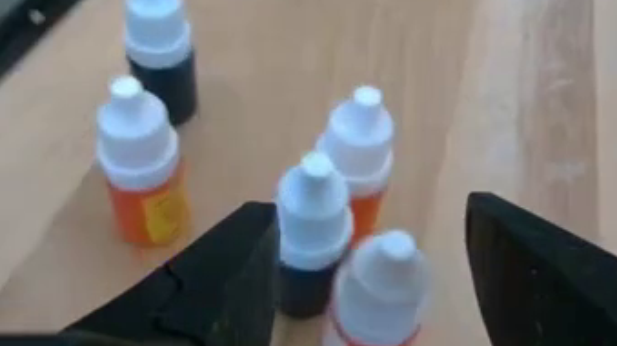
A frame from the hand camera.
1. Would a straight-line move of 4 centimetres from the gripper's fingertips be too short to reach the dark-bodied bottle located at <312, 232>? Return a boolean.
false
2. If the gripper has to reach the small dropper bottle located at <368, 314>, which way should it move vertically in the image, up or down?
down
